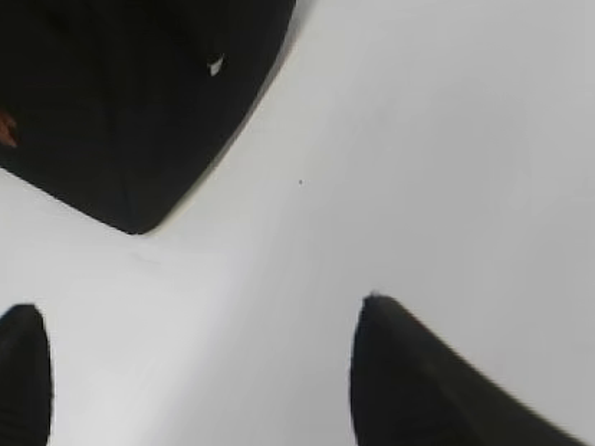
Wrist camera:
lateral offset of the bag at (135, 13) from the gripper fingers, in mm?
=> Left: 20 millimeters
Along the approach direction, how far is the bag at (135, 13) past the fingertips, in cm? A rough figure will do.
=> 14 centimeters
